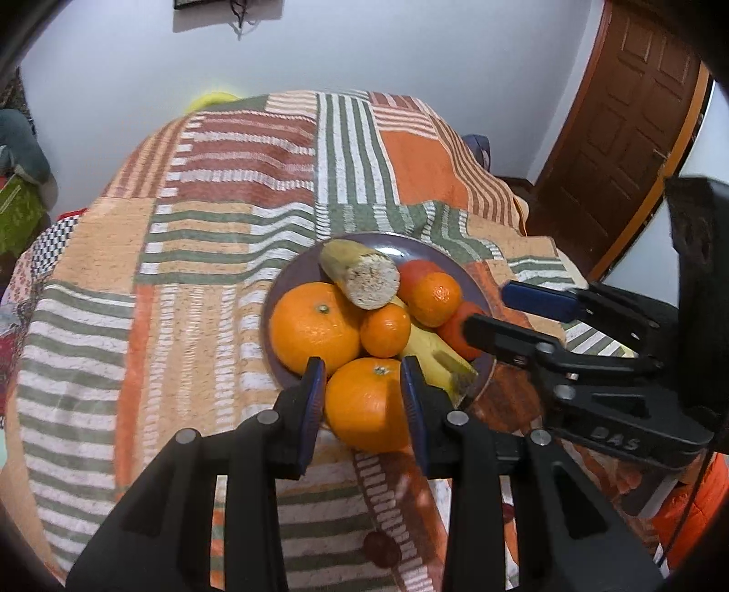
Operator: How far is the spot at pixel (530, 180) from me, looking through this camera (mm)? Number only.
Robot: 1828
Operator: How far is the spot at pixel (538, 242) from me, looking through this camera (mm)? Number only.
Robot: 341
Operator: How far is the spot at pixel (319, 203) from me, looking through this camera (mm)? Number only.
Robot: 324
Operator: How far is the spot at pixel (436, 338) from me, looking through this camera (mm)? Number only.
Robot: 187
